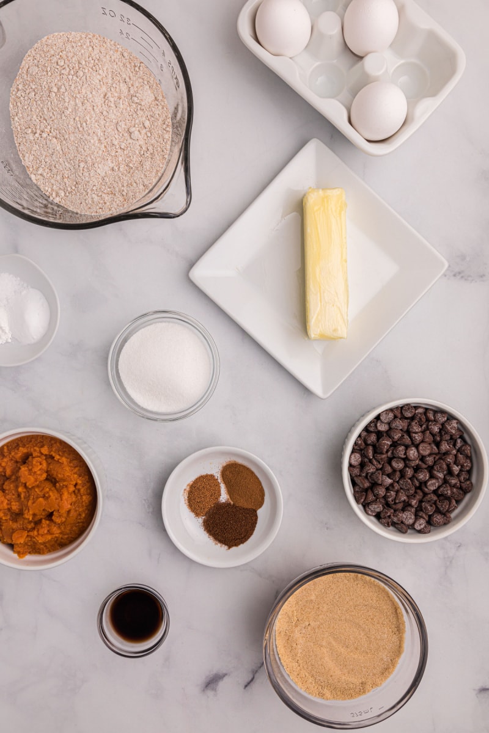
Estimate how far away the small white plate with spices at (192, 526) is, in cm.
81.3
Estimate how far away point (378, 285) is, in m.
0.802
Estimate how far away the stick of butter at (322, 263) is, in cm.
78.2
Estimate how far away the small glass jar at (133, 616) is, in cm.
81.0
